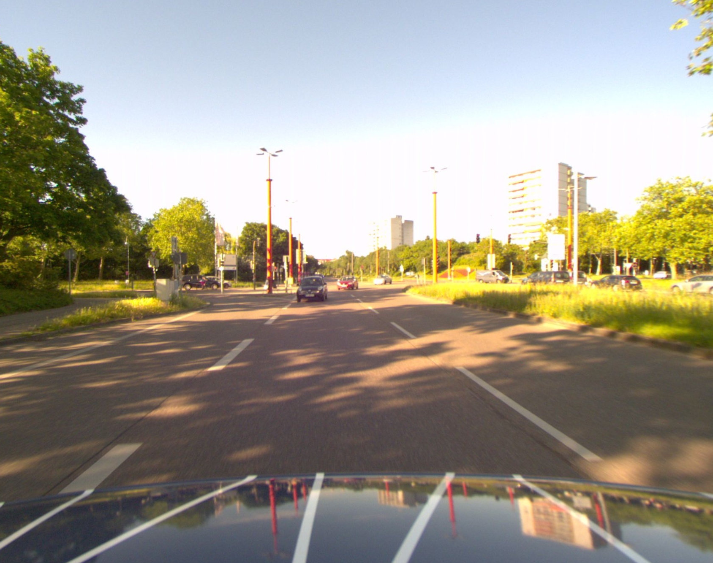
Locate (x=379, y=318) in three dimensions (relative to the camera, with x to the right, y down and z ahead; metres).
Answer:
(0.71, 1.34, 14.12)

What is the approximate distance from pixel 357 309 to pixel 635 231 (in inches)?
2494

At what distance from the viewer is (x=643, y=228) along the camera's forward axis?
210 ft

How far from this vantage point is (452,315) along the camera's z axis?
1426 cm

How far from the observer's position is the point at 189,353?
8.46 m

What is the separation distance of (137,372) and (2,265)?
13.5 meters

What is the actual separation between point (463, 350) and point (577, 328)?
3.51 meters

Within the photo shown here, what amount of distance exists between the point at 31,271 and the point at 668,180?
7930cm

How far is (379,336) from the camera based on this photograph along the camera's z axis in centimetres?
1017

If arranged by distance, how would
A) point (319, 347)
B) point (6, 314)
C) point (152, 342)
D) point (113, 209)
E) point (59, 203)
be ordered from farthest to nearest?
point (113, 209) > point (59, 203) > point (6, 314) > point (152, 342) > point (319, 347)

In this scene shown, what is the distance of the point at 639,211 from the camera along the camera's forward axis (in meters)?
65.3

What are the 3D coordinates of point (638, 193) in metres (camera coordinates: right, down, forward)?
(45.27, -14.32, 67.50)

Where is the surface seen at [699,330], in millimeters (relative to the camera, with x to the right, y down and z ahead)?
(6378, 923, 7929)

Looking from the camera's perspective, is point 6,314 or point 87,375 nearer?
point 87,375

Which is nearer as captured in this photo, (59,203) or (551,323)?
(551,323)

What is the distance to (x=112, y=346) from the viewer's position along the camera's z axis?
943 centimetres

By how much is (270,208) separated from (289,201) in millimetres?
23927

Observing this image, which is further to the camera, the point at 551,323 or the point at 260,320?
the point at 260,320

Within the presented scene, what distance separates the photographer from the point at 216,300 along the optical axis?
1028 inches

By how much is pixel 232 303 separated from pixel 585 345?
63.4ft

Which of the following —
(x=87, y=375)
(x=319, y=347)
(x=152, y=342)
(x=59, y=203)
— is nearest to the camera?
(x=87, y=375)

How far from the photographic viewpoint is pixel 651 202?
64.6 meters

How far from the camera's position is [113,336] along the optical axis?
11.1 meters
